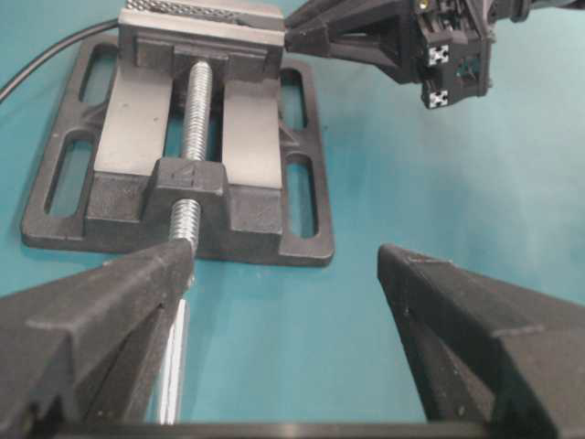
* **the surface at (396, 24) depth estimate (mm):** 338
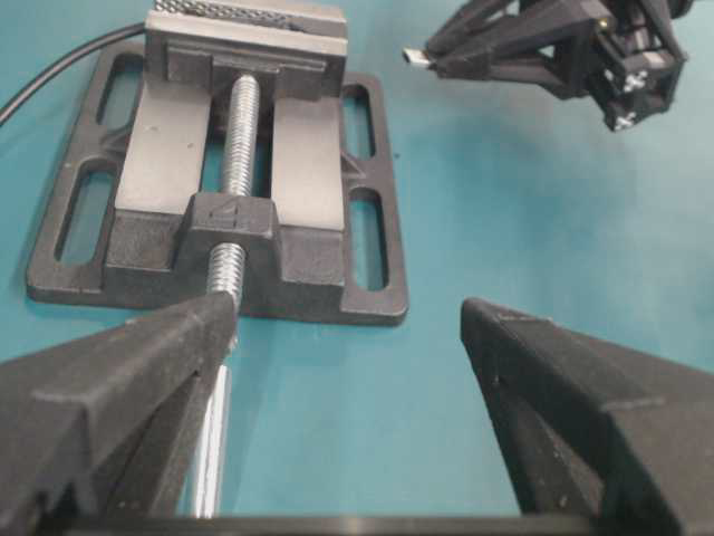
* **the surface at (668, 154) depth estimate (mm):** 458
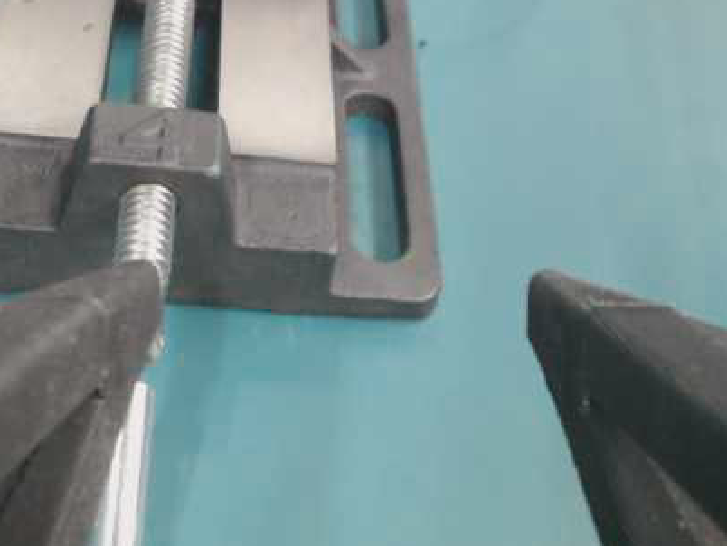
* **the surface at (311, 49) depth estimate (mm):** 345
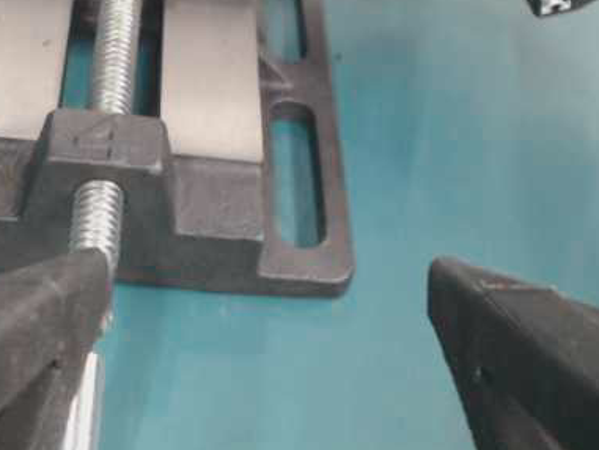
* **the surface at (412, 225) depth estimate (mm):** 356
